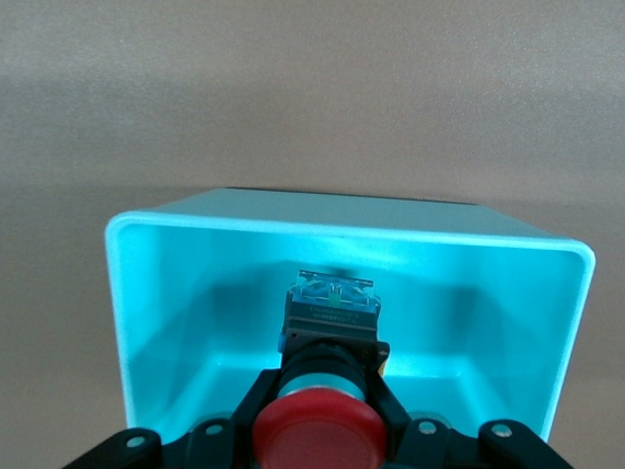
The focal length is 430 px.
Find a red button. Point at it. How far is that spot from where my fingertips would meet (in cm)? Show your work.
Where the fingertips would meet: at (322, 393), depth: about 16.4 cm
Red button: at (320, 441), depth: about 10.8 cm
Forward = object depth - fingertip depth = 10.8 - 16.4 = -5.6 cm
Right of the fingertips: about 0.3 cm
Down from the fingertips: about -0.9 cm
Distance = sqrt(forward^2 + right^2 + down^2) = sqrt((-5.6)^2 + 0.3^2 + (-0.9)^2) = 5.7 cm
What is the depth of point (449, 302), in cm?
20.4
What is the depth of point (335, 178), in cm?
18.7
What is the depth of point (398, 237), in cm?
12.2
